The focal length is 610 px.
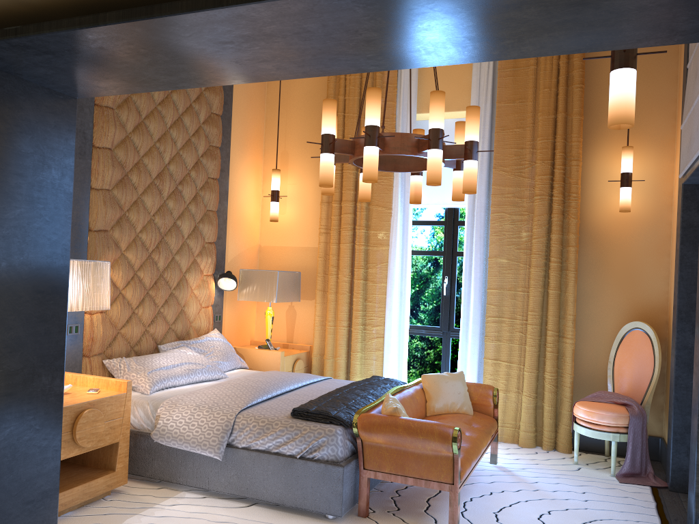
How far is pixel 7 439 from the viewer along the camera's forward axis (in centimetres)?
234

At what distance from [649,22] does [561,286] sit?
3797mm

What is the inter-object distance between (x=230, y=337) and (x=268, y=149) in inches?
79.7

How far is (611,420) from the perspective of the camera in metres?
4.48

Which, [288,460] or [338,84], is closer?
[288,460]

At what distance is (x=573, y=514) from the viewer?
3.71 m

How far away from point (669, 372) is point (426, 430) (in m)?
2.59

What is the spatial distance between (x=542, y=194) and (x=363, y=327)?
2039 millimetres

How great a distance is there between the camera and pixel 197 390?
4157 millimetres

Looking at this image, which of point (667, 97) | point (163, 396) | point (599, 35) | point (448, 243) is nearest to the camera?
point (599, 35)

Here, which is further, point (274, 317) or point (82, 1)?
point (274, 317)

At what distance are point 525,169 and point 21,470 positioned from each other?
14.4ft

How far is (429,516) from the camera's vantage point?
358 cm

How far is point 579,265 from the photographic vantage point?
5256mm

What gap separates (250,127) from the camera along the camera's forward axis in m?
6.20

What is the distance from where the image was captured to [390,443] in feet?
11.3

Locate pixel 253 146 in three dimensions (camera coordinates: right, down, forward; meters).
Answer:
(-0.99, -1.33, 6.27)

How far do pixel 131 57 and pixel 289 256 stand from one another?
14.1 feet

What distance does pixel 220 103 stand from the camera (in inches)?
217

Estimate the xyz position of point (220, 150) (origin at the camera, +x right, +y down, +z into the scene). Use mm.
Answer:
(-1199, -1158, 5638)

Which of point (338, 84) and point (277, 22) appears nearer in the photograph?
point (277, 22)

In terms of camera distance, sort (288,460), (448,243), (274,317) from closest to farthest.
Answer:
(288,460) → (448,243) → (274,317)

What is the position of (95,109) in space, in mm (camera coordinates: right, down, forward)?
(-1771, -1151, 4215)
